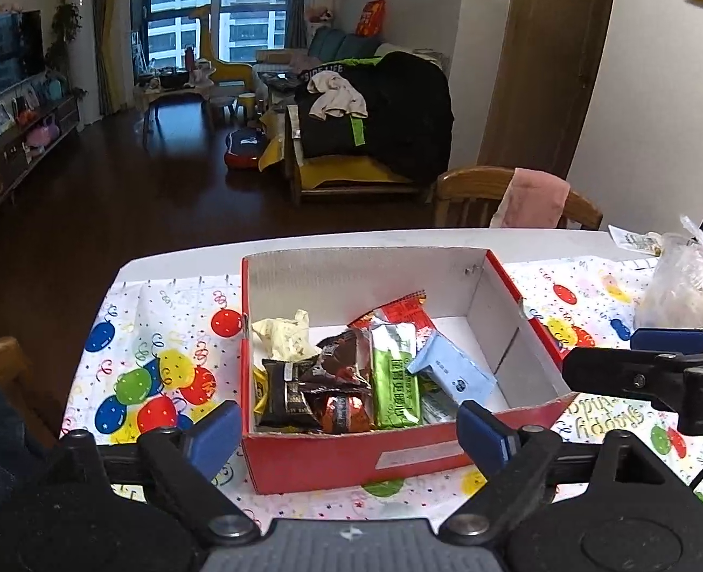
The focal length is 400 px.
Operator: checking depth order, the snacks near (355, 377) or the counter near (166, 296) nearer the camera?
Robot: snacks
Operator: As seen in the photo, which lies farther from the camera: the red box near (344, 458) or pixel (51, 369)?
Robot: pixel (51, 369)
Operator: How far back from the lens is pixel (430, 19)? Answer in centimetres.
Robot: 199.5
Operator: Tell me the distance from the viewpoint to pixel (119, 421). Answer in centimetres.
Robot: 34.7
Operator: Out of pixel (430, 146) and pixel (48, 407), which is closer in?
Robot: pixel (48, 407)
